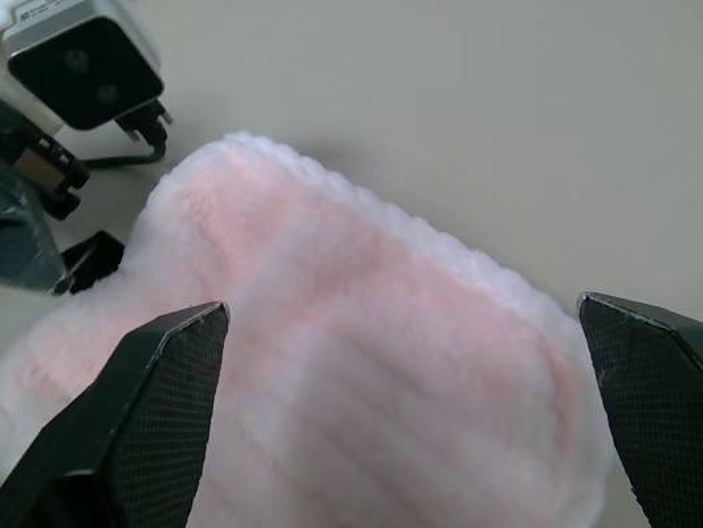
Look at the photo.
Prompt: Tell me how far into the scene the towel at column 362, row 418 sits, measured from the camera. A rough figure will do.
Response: The towel at column 362, row 418 sits about 14 cm away.

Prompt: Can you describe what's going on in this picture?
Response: A fluffy pale pink cloth with a whitish edge lies on a plain greyish surface, between two black gripper fingers. In the upper left corner there is a boxy device with a black front, along with a plug, a cable and some other dark parts.

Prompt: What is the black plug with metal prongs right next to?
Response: A boxy device with a black front

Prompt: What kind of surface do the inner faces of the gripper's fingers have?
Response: They are covered in a fine grid-like texture.

